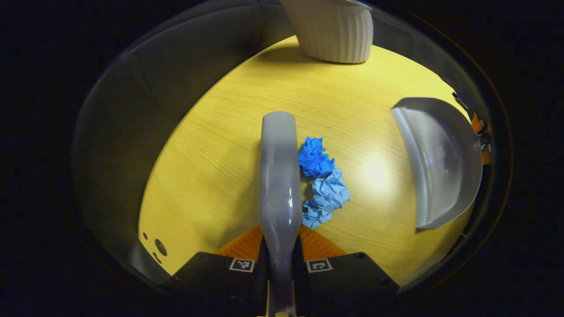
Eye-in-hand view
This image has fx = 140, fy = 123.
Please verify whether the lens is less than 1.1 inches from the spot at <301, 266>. no
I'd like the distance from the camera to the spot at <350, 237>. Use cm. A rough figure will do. 14 centimetres
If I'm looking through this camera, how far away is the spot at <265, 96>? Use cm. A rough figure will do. 23 centimetres
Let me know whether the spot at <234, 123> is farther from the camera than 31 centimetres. no
